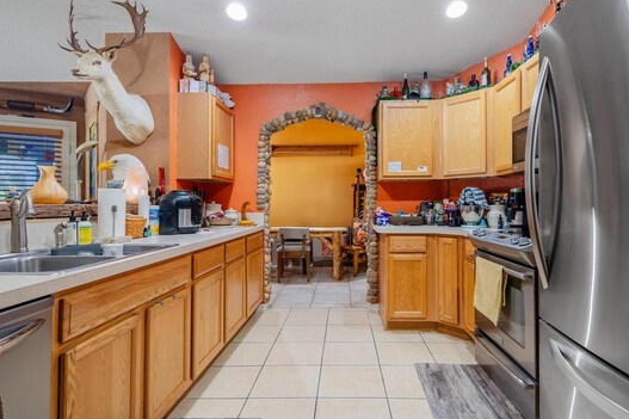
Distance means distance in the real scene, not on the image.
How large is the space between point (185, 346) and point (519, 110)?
2.80 m

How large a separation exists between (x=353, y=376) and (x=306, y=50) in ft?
9.47

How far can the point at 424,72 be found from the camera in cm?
313

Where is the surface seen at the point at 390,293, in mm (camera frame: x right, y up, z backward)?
(706, -748, -2698)

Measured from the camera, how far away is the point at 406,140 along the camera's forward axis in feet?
10.2

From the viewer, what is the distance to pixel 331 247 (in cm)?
493

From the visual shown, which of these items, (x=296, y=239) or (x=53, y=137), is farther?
(x=296, y=239)

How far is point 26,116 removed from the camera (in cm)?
218

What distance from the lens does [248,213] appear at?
366cm

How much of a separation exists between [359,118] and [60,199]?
112 inches

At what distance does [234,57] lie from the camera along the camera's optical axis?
10.2 feet

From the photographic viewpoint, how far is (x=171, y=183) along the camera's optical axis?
2.93 metres

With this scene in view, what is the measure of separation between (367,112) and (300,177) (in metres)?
3.12

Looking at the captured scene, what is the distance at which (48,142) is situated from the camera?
7.29 ft

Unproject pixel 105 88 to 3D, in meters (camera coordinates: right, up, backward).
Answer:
(-1.62, 0.95, -2.38)

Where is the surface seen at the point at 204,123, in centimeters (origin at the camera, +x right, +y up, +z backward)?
(-108, 87, -299)

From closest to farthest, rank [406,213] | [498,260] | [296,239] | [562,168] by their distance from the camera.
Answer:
[562,168], [498,260], [406,213], [296,239]

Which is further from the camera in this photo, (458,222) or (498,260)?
(458,222)

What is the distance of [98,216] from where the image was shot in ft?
6.32

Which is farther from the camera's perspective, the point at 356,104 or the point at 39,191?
the point at 356,104

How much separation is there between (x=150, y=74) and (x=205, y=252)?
76.3 inches

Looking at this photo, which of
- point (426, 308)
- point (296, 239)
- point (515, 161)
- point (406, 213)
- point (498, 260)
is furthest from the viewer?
point (296, 239)

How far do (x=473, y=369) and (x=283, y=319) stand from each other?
175cm
